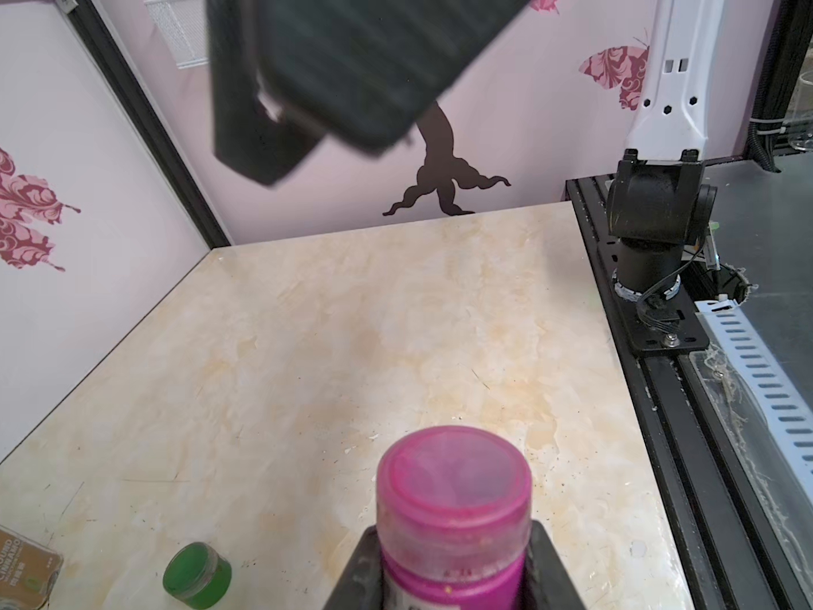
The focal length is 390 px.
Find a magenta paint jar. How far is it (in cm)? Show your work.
Position in the image: (455, 481)
Endpoints: (381, 549), (525, 549)
Size in the image = 525 - 381 = 144 px
True size ≈ 2.9 cm
Depth = focal length · true size / size in the image = 390 · 2.9 / 144 = 7.9 cm
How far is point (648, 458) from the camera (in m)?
0.31
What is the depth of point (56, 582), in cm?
33.0
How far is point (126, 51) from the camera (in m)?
0.64
